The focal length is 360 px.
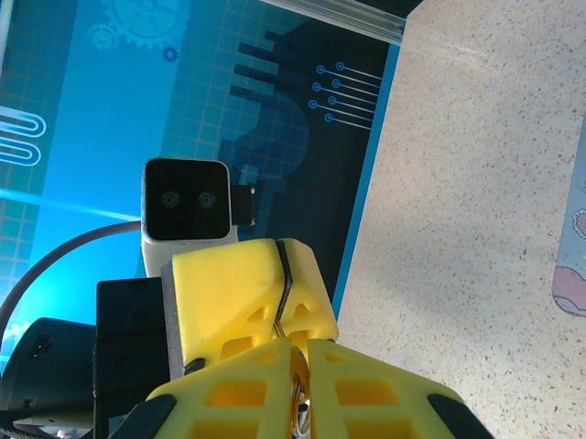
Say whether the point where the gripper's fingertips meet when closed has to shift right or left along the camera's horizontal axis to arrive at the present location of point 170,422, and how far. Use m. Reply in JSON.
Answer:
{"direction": "left", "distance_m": 0.021}

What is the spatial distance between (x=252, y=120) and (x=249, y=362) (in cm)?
69.7

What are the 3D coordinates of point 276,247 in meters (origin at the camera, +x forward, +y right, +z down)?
(0.101, -0.005, 0.007)

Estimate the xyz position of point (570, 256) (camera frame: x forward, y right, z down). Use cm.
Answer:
(19.7, 15.3, 1.9)

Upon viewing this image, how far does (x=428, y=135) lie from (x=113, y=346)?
1.627ft

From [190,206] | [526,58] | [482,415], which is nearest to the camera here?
[190,206]

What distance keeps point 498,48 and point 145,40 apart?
60.0 centimetres

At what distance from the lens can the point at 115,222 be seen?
0.690 meters

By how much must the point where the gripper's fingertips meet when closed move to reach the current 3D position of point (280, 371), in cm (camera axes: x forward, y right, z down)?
(-2.1, -0.4, -0.5)

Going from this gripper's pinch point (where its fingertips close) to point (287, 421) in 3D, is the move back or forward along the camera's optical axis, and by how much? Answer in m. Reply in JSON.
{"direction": "back", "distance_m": 0.036}

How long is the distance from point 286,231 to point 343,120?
0.877 feet

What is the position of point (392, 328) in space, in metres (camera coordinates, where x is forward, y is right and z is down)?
(0.505, 0.139, 0.149)

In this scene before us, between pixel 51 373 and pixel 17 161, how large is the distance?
24.68 inches

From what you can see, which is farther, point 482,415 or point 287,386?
point 482,415

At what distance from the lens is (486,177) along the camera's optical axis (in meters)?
0.383

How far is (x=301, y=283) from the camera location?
9.8 cm

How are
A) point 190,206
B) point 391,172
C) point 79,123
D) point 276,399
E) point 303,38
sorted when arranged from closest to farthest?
point 276,399, point 190,206, point 391,172, point 79,123, point 303,38

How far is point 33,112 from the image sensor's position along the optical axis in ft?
2.117

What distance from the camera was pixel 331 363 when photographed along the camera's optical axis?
7.5 centimetres

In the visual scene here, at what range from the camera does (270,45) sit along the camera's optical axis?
2.361 feet

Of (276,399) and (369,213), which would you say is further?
(369,213)

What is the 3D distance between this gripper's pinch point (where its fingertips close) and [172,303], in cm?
4.4

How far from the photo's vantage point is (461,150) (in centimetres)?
43.6

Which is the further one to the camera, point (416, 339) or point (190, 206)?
point (416, 339)

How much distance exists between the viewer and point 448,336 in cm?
39.0

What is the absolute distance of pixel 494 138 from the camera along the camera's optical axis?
1.258 feet

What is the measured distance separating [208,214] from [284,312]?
0.317 feet
